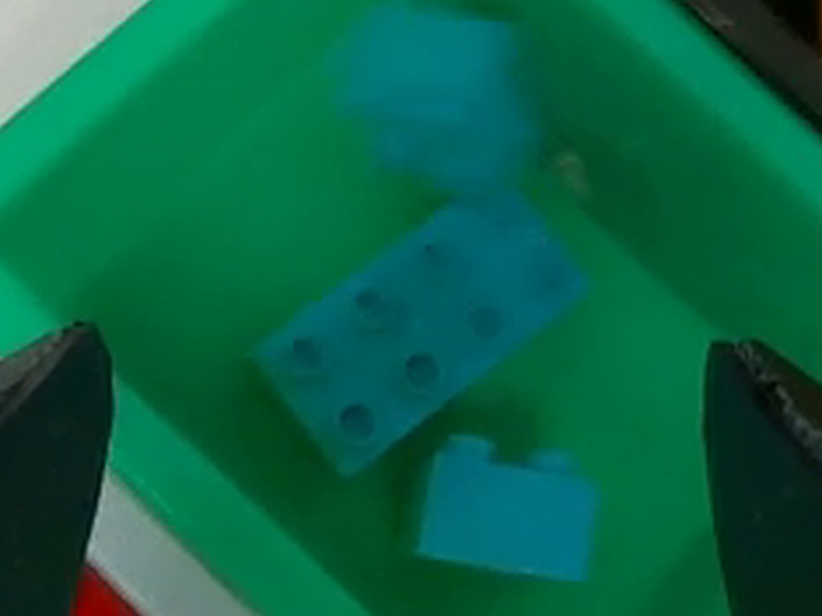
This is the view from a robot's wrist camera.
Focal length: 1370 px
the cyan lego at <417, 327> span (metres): 0.06
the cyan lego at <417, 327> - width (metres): 0.03
